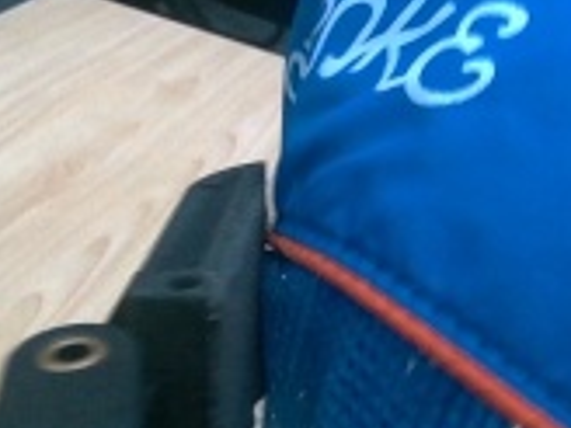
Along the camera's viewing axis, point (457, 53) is 9.3 cm out.
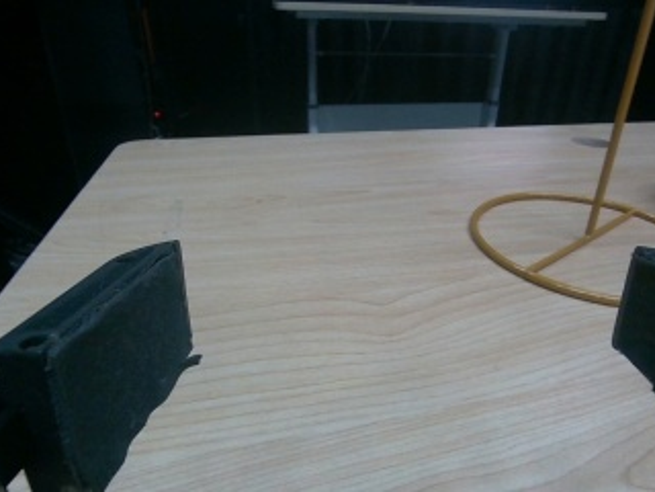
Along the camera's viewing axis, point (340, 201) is 35.9 cm out.
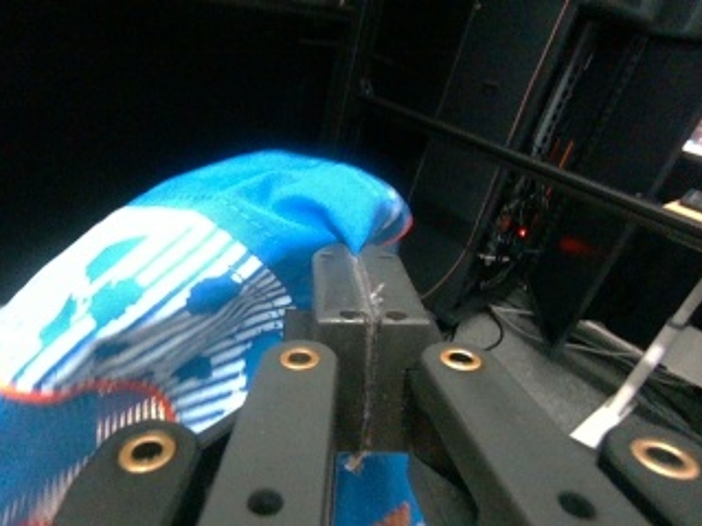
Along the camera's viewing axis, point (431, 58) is 138.1 cm out.
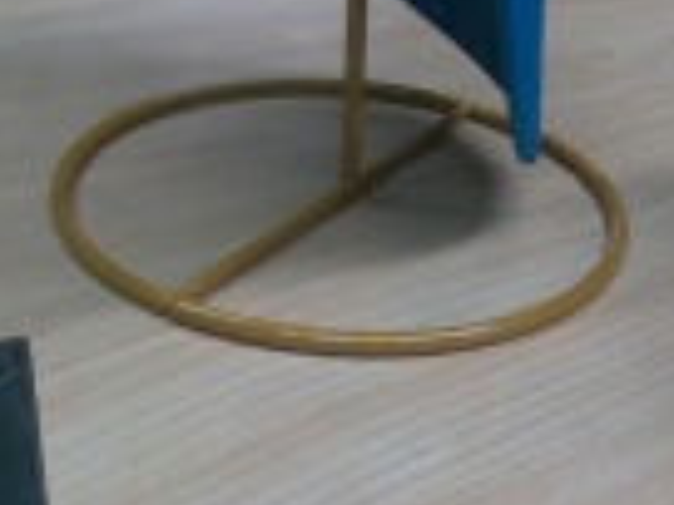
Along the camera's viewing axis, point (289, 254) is 28.0 cm out.
